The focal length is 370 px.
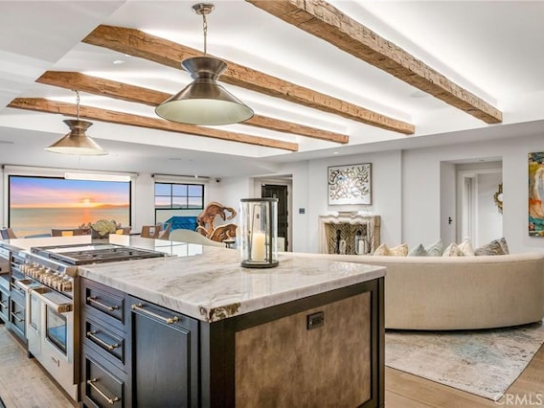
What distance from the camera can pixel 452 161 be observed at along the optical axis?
20.4ft

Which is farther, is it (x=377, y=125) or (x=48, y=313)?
(x=377, y=125)

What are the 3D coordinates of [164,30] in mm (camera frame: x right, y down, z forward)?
(-789, -1274, 2707)

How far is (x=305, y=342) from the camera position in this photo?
157 cm

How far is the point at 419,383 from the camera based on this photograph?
2.60 meters

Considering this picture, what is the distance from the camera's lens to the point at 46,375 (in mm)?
2768

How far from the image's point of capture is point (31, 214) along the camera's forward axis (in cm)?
763

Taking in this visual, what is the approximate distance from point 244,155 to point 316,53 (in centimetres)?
413

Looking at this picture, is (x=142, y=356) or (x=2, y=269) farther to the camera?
(x=2, y=269)

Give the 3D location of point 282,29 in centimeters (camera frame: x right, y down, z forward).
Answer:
(8, -134, 283)

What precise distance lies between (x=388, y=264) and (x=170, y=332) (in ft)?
8.68

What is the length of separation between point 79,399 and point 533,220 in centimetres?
575

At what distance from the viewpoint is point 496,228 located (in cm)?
753

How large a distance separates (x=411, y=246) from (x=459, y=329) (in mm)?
2992

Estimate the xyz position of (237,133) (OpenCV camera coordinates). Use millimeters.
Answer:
(-555, -1118, 5869)

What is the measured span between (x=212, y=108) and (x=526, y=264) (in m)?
3.38

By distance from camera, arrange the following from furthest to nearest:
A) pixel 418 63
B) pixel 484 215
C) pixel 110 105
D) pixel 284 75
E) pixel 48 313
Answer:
pixel 484 215
pixel 110 105
pixel 284 75
pixel 418 63
pixel 48 313

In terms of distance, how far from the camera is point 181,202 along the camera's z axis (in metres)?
10.3

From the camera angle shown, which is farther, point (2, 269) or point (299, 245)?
point (299, 245)

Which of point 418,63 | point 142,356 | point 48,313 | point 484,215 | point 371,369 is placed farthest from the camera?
point 484,215

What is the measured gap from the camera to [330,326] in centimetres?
169

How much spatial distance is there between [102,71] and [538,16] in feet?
11.8

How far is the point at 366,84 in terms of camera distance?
4087mm
